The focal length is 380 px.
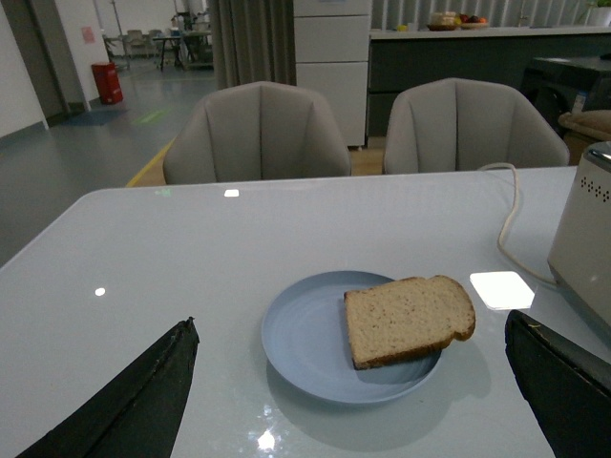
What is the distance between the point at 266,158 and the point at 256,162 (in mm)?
32

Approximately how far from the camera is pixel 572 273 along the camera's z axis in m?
0.463

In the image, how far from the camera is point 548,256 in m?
0.514

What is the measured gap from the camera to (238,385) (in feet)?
1.258

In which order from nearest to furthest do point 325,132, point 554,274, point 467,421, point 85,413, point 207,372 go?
point 85,413
point 467,421
point 207,372
point 554,274
point 325,132

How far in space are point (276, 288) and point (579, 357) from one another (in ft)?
1.491

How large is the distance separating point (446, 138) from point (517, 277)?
58.8 cm

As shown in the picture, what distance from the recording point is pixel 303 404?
364 mm

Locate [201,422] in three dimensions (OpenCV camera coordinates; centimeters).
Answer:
(-9.7, 17.5, 35.2)

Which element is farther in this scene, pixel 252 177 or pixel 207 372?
pixel 252 177

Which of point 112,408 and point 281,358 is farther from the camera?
point 281,358

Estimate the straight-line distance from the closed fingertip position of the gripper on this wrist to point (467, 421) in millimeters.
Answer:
313

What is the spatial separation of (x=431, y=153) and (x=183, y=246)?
69.1 cm

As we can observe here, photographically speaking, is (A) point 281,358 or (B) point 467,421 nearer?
(B) point 467,421

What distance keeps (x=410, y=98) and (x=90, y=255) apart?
0.836 metres

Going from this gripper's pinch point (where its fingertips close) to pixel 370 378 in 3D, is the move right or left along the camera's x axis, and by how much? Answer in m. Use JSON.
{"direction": "right", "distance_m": 0.057}

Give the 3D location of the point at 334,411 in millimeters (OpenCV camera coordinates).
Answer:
(27, 166, 355)

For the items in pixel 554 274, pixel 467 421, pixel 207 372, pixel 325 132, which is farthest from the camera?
pixel 325 132

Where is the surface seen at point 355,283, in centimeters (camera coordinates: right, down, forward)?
(6.5, 6.4, 49.6)

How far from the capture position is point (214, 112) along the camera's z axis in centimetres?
100.9

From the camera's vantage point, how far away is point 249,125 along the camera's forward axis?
1.024 m

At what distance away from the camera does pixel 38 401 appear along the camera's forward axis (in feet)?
1.250

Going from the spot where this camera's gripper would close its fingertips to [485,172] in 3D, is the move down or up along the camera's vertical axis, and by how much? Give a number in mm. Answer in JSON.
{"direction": "up", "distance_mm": 163}

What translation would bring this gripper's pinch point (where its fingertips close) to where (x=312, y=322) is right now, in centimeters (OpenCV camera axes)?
(-0.1, 8.4, 35.3)

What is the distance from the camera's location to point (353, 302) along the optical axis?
17.57 inches

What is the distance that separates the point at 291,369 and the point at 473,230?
408 mm

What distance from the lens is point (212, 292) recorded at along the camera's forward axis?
52.1 cm
